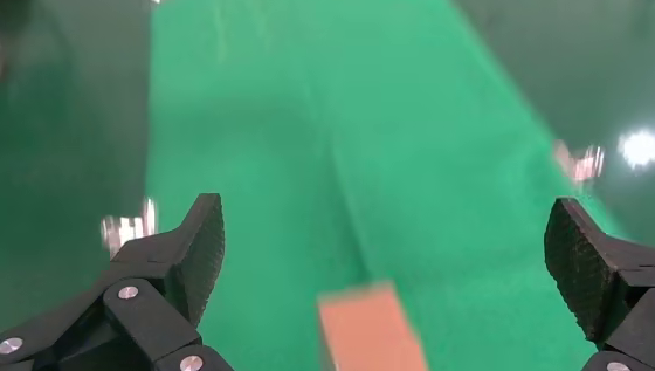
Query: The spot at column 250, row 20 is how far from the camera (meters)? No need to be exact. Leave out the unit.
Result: 1.05
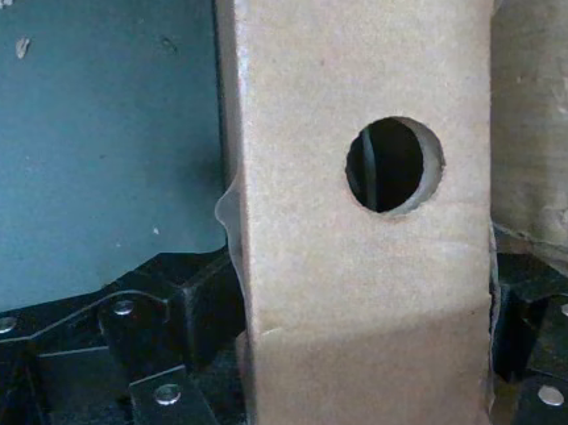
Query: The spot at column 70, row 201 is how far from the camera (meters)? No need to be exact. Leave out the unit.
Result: 0.26
